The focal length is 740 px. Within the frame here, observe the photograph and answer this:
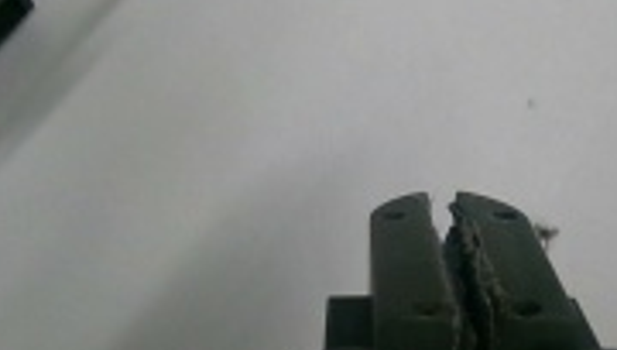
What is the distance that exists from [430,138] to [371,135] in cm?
1.3

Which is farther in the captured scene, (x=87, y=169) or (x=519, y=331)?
(x=87, y=169)

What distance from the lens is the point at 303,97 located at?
0.525ft

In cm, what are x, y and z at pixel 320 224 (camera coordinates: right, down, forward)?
(0.3, 1.0, 15.3)

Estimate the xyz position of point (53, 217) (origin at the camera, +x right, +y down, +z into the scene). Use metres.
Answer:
(-0.049, 0.008, 0.148)

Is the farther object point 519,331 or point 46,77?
point 46,77

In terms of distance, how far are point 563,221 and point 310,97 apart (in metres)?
0.061

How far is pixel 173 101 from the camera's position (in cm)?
15.7

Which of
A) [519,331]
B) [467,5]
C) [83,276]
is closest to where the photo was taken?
[519,331]

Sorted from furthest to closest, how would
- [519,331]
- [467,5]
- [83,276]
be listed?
[467,5]
[83,276]
[519,331]

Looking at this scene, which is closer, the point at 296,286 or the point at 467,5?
the point at 296,286

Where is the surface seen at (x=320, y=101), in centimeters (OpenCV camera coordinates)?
(0.3, -1.6, 16.0)

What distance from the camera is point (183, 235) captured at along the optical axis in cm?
14.9

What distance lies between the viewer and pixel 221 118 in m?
0.157

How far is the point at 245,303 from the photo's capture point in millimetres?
146

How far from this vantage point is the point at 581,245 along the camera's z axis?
15.7 cm

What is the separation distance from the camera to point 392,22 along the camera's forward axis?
16.7 centimetres

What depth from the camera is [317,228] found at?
6.00 inches

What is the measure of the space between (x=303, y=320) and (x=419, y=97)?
0.055 meters

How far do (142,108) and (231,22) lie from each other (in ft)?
0.088

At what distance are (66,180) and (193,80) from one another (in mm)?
32

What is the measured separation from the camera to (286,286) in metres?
0.148

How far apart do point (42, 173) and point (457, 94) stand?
8.8 centimetres
